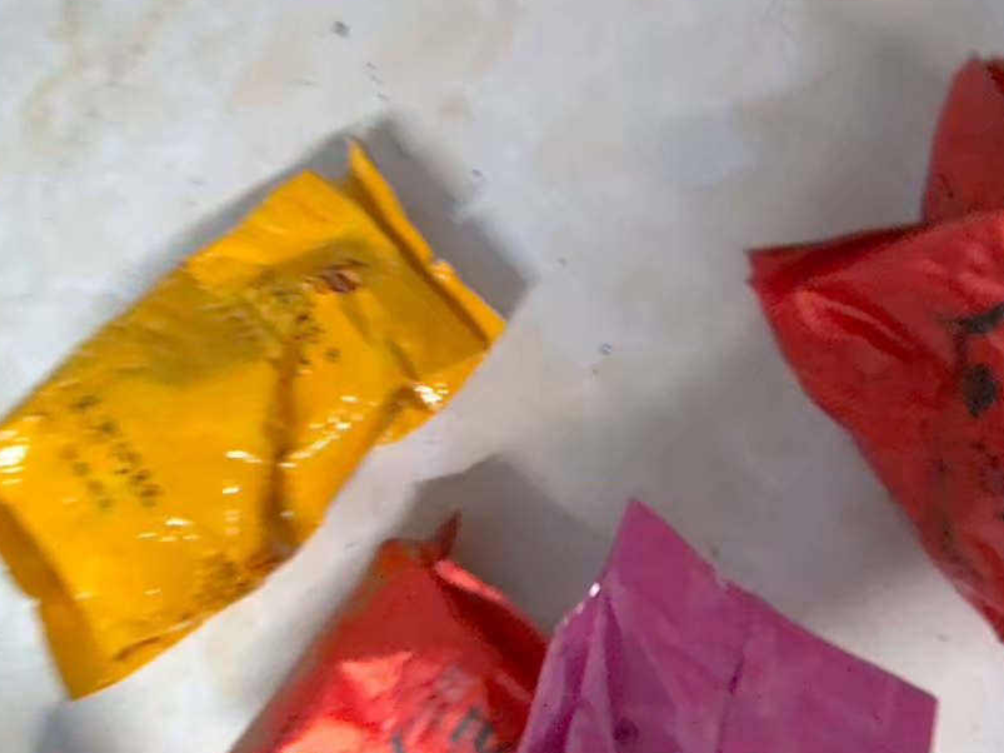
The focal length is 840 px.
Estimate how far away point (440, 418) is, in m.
0.19
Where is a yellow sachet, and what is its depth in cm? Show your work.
Pixel: (166, 469)
Edge pixels: (21, 586), (429, 251)
Size in pixels = sqrt((429 - 21)^2 + (586 - 251)^2) = 528 px
True size ≈ 10.1 cm
Depth = focal length * true size / size in pixels = 840 * 10.1 / 528 = 16.1 cm
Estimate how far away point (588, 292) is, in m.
0.18
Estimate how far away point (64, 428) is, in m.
0.16
